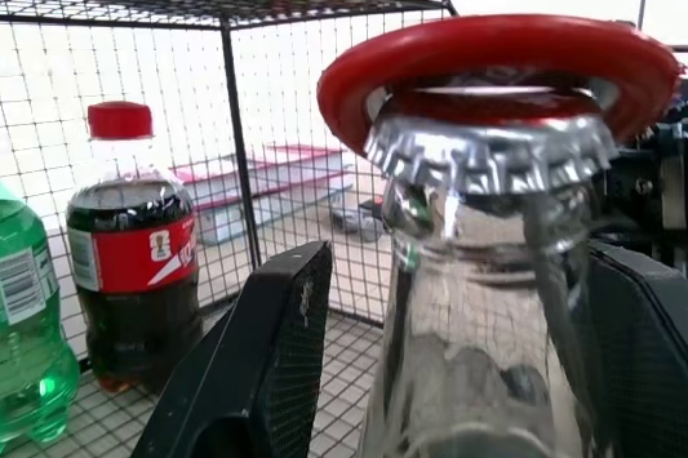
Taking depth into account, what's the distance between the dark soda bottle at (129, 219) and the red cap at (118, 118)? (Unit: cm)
~5.3cm.
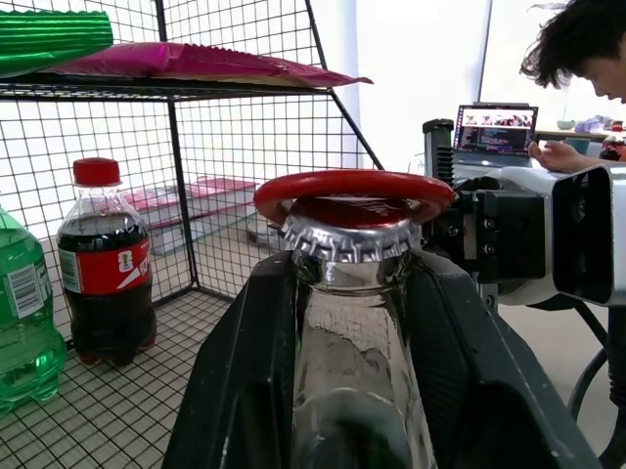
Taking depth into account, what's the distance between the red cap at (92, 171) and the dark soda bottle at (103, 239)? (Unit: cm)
~5.0cm.
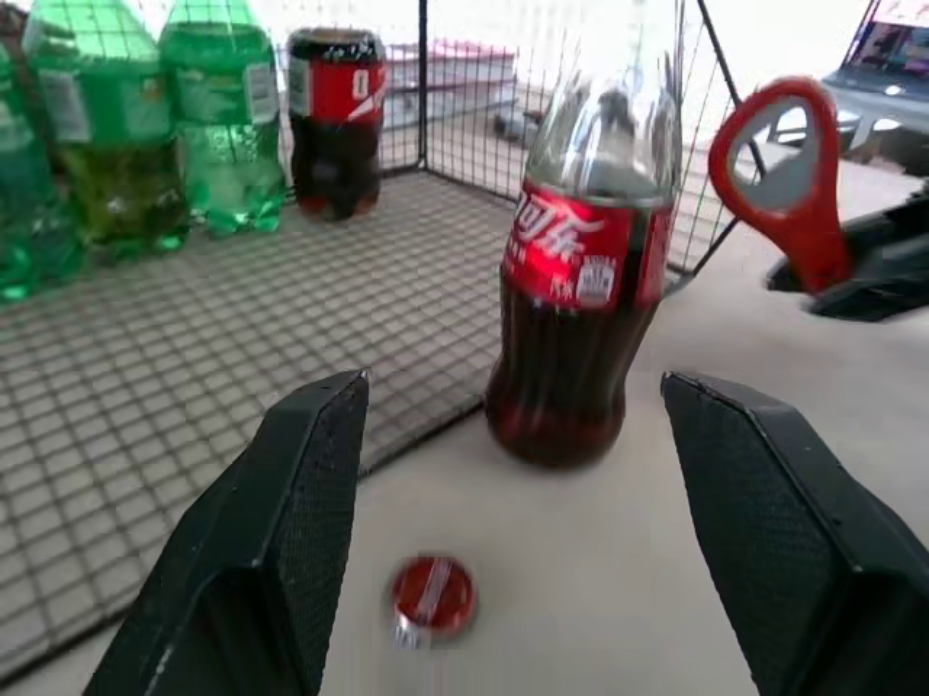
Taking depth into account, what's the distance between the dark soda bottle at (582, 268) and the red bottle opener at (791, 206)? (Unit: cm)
~11.6cm.
